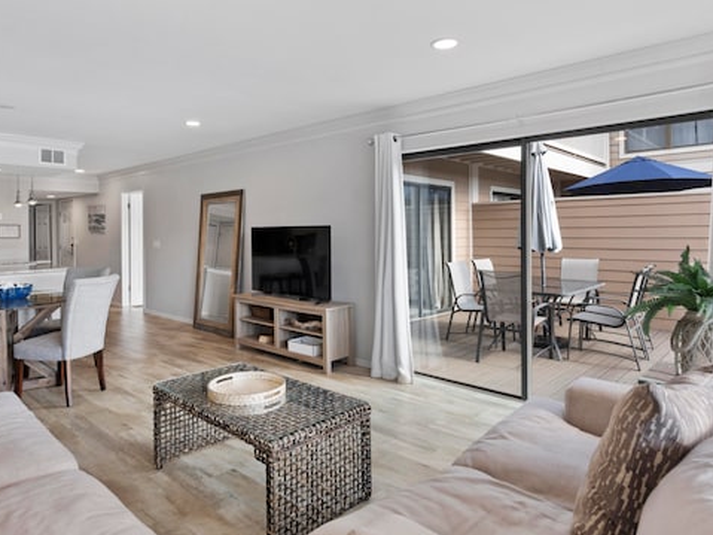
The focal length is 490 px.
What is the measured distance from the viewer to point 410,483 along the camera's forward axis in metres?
2.58

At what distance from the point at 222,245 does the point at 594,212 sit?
4566 mm

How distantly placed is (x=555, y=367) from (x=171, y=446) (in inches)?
139

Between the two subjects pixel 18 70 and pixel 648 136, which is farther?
pixel 648 136

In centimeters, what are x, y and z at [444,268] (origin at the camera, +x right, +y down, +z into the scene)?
(79, 1, 451)

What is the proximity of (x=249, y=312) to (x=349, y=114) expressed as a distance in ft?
7.94

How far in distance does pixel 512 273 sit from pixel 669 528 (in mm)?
3205

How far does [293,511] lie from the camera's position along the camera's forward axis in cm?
213

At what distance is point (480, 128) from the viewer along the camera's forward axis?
3.85 metres

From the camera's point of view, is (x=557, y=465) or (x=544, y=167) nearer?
(x=557, y=465)

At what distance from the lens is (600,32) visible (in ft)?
9.32

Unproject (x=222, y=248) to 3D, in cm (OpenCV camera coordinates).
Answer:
(-174, -25, 621)

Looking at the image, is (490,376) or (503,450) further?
(490,376)

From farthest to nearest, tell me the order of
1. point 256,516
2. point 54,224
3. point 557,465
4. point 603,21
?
point 54,224 → point 603,21 → point 256,516 → point 557,465

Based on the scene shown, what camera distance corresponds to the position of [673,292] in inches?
105

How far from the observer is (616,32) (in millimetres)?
2846

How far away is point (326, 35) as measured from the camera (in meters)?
2.75

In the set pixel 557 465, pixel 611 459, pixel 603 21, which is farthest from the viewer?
pixel 603 21

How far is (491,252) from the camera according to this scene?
4.28 metres

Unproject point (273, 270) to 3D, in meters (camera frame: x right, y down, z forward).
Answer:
(-0.92, 0.03, 5.26)

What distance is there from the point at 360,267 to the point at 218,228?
2438 mm

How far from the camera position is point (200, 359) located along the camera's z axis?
194 inches

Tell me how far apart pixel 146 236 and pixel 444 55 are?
233 inches
